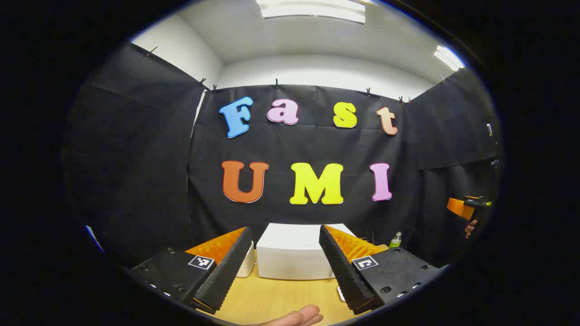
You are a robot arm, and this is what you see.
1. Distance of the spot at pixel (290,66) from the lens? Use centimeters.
about 130.2 cm
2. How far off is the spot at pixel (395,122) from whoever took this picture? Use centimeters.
about 94.1 cm
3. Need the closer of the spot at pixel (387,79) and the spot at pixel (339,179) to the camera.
the spot at pixel (339,179)
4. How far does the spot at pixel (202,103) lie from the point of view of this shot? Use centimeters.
about 91.5 cm
